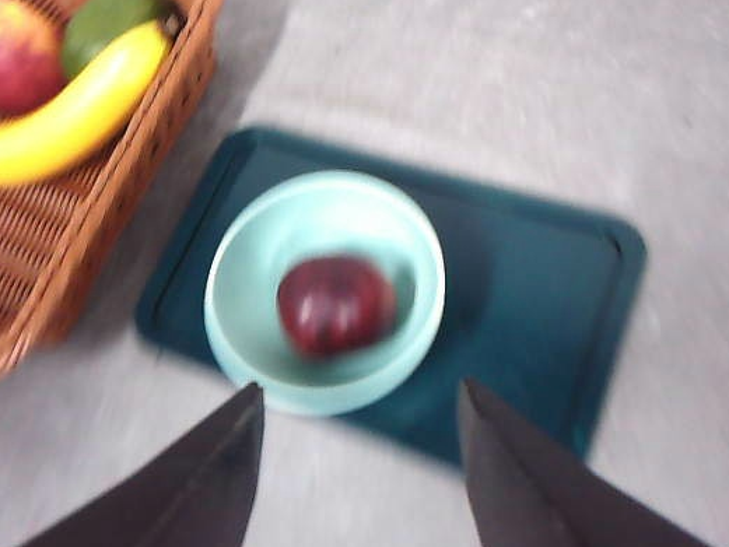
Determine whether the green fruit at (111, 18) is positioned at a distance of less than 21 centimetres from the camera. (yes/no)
No
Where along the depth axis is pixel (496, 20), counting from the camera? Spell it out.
Forty-one centimetres
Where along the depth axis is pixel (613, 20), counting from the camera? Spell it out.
Forty centimetres
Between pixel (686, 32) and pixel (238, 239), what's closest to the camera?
Pixel (238, 239)
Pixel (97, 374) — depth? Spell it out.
Thirty-eight centimetres
